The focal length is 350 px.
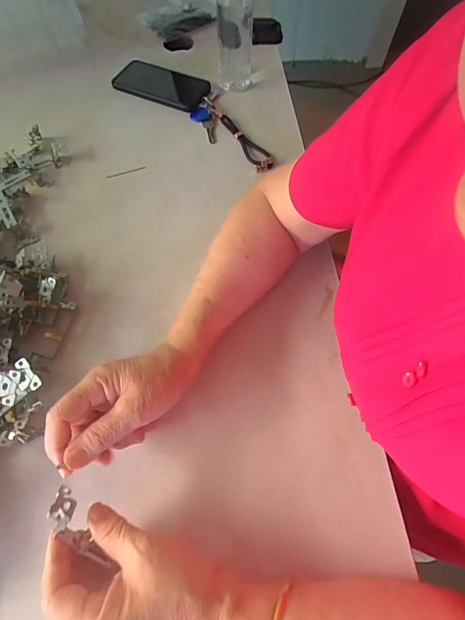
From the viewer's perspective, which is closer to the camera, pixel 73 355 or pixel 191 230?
pixel 73 355

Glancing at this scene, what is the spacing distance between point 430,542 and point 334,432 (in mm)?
178

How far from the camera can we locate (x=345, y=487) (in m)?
0.347

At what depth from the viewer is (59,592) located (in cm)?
24.5

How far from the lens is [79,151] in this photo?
1.784 ft

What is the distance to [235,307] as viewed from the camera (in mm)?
377

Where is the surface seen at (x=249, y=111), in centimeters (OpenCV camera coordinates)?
(3.0, -35.1, 60.9)

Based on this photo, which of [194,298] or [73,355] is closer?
[194,298]

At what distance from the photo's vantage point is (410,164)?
9.72 inches

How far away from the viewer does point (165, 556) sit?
25.6 cm

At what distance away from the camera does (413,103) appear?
0.754 feet

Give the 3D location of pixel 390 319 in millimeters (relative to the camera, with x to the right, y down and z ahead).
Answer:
(124, 8, 271)

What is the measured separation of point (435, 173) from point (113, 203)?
0.422 meters

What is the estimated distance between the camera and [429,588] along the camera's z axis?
29.1 cm

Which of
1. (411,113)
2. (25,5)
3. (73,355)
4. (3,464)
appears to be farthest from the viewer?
(25,5)

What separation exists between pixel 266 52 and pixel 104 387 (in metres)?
0.691

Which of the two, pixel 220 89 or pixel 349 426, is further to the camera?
pixel 220 89

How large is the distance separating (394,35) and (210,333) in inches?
84.26

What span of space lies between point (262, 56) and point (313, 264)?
478mm

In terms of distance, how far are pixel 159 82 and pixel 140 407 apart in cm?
58.1

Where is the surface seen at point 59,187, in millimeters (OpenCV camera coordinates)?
(-255, -180, 508)

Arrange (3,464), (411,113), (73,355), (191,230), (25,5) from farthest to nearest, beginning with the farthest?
(25,5) > (191,230) > (73,355) > (3,464) > (411,113)

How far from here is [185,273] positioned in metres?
0.447
